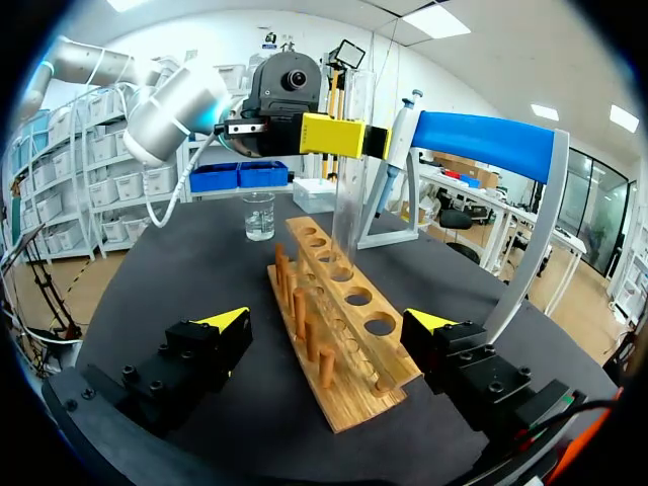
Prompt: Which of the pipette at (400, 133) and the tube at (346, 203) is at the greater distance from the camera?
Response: The pipette

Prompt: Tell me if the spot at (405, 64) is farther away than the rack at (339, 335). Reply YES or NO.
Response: YES

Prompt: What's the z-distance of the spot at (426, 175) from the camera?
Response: 187.7 cm

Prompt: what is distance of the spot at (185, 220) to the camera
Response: 46.8 cm

